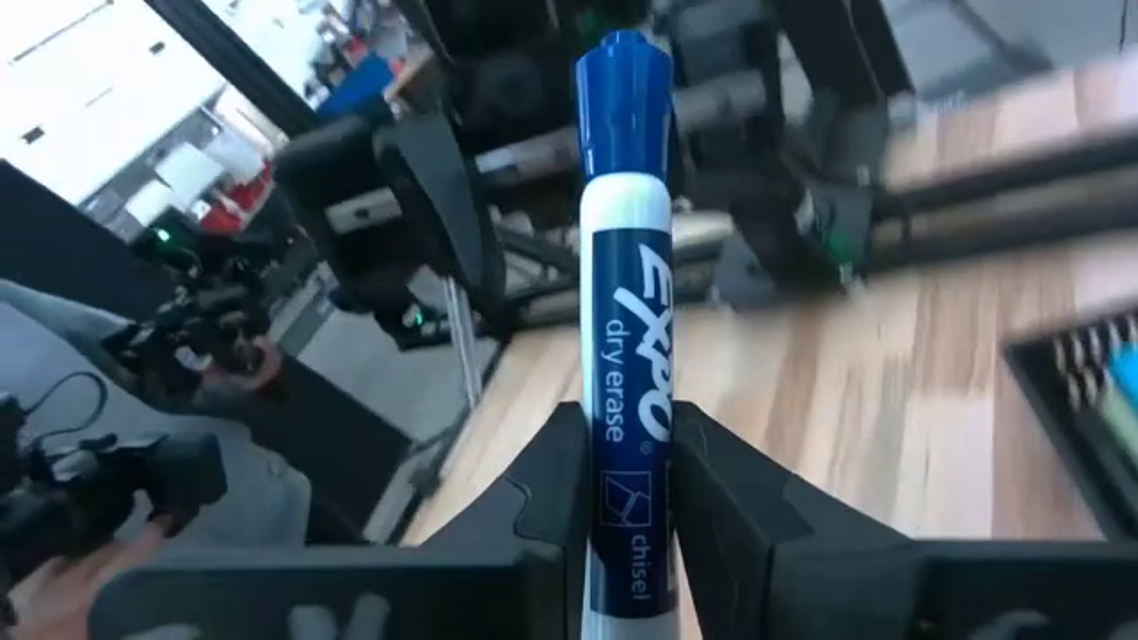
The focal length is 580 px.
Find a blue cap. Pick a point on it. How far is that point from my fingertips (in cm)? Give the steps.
Where the fingertips would meet: pixel (626, 421), depth ≈ 10.9 cm
Blue cap: pixel (625, 111), depth ≈ 9.8 cm
Ahead = object depth - fingertip depth = 9.8 - 10.9 = -1.1 cm
Right of the fingertips ≈ -0.1 cm
Down from the fingertips ≈ -5.4 cm
Total distance = √(ahead² + right² + down²) = √((-1.1)² + (-0.1)² + (-5.4)²) = 5.5 cm
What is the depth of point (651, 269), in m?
0.10
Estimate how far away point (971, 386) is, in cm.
32.5
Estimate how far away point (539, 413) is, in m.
0.57
